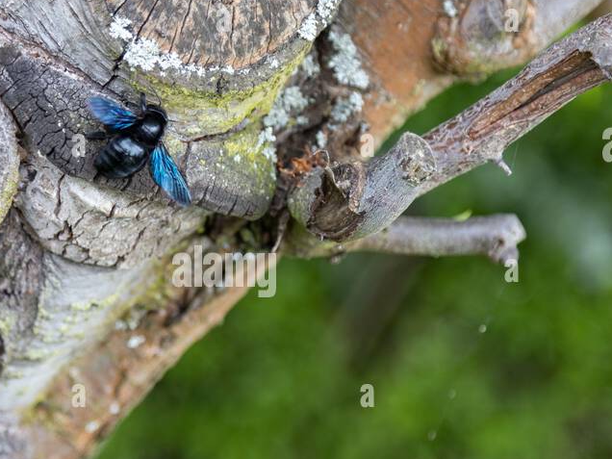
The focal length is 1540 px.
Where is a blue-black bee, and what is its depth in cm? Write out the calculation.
Location: (136, 144)
Endpoints: (89, 97), (189, 202)
Span in pixels = √((189 − 89)² + (202 − 97)²) = 145 px
Real span ≈ 5.0 cm
Depth = focal length × real span / span in pixels = 1540 × 5.0 / 145 = 53.1 cm
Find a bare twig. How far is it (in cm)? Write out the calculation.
Location: (448, 238)
Endpoints: (352, 242), (524, 235)
Span in pixels = √((524 − 352)² + (242 − 235)²) = 172 px
Real span ≈ 7.0 cm
Depth = focal length × real span / span in pixels = 1540 × 7.0 / 172 = 62.7 cm
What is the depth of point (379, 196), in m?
0.539
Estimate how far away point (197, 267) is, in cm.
62.2
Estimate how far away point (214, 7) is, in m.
0.524
